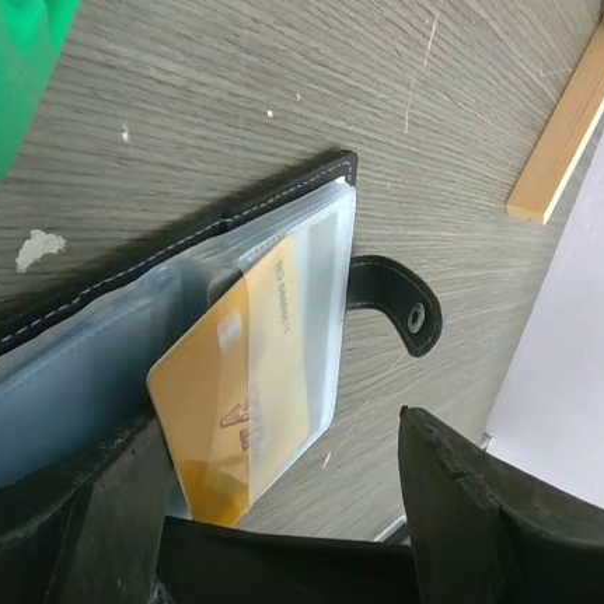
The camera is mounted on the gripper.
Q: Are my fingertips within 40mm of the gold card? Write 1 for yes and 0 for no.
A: 1
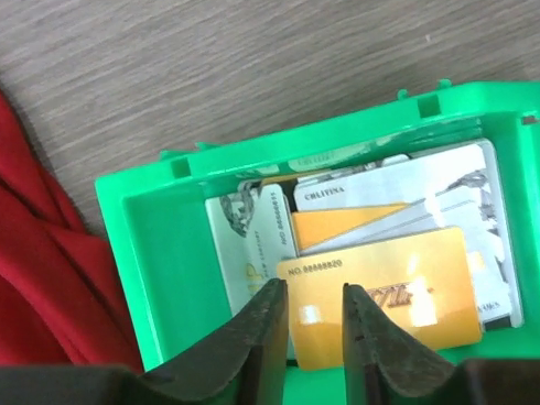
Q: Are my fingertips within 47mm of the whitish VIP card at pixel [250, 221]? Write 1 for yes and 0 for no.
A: 0
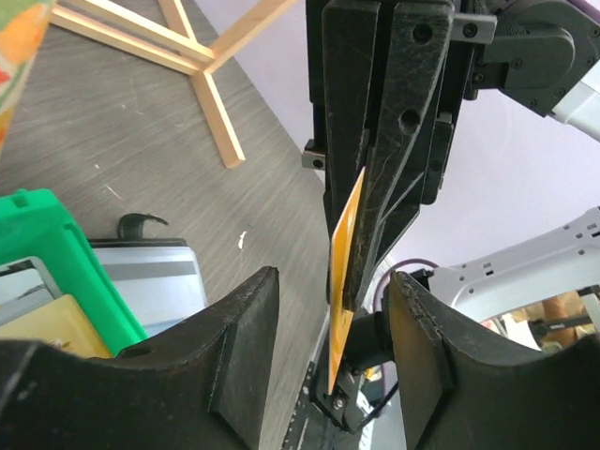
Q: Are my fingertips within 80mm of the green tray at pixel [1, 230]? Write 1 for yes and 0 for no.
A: 0
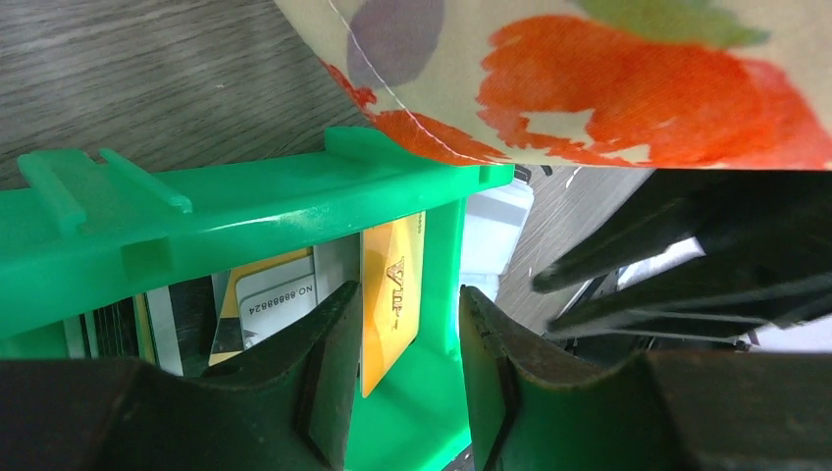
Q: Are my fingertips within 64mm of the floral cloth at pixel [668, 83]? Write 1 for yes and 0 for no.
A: 0
